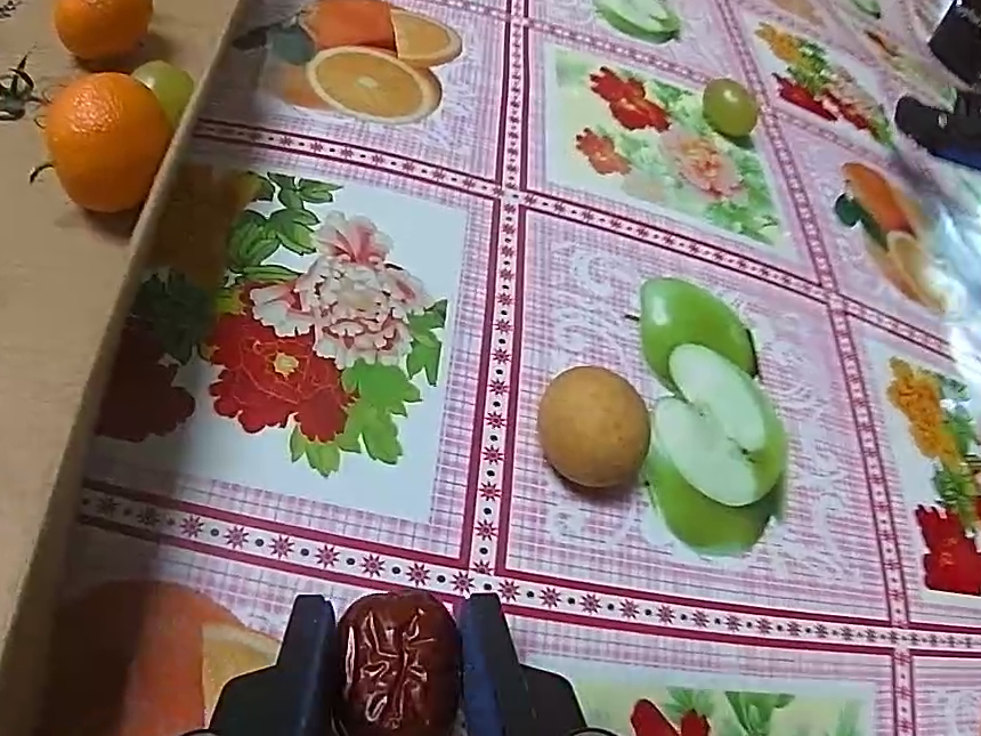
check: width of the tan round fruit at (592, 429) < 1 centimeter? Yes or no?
no
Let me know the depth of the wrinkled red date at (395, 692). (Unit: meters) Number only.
0.107
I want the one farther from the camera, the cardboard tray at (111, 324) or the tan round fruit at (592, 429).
tan round fruit
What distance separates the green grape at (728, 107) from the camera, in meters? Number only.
0.237
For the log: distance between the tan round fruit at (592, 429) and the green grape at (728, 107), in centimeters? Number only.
18.3
